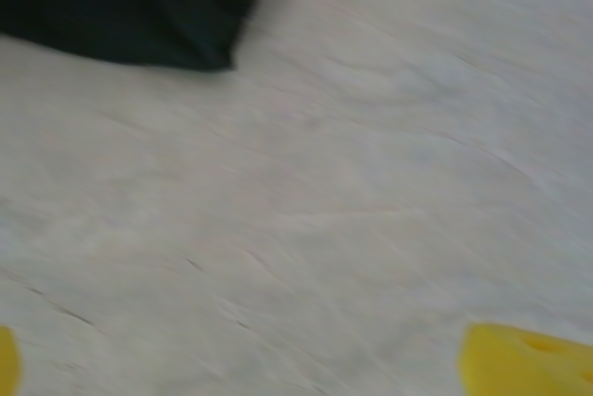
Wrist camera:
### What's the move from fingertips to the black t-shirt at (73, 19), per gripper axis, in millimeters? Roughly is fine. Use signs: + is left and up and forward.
[+75, +52, +147]

